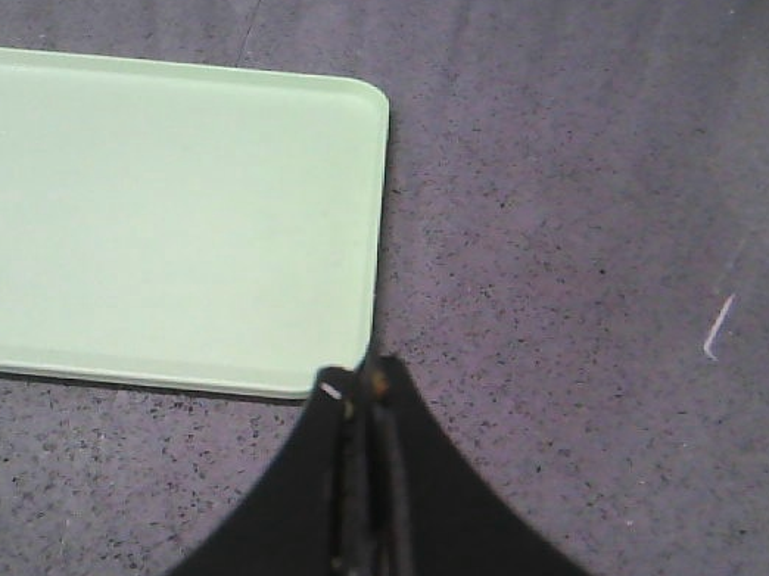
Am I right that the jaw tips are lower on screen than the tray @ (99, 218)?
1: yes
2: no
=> 1
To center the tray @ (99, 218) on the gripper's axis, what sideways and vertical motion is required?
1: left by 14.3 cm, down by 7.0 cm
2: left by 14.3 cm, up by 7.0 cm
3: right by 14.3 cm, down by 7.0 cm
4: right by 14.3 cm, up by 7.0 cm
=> 1
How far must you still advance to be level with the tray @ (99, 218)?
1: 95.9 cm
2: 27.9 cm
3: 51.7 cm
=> 2
